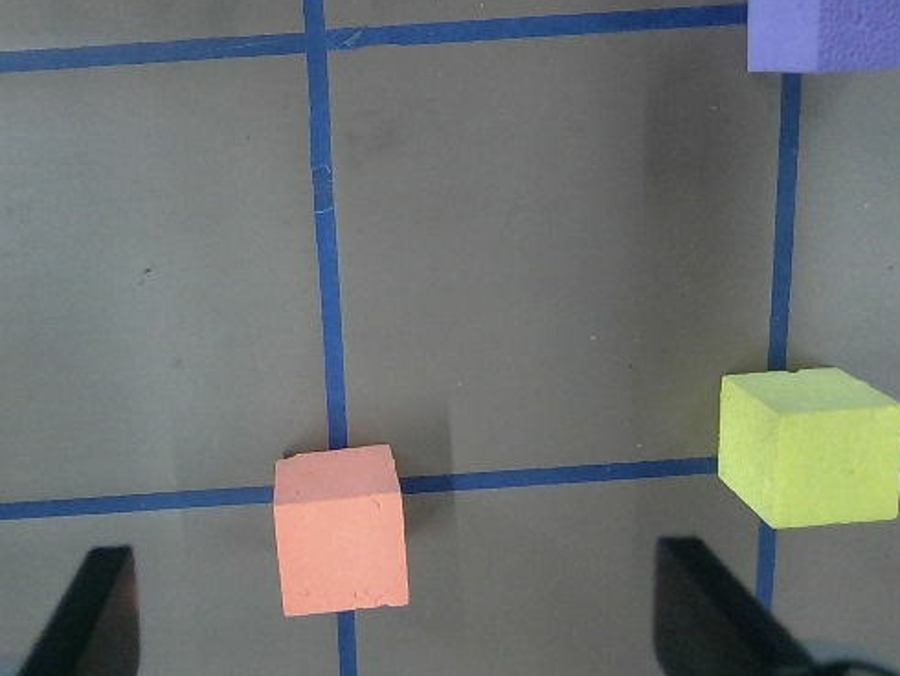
Euclidean distance to the block @ column 810, row 438 from fingertips (millimeters) ... 324
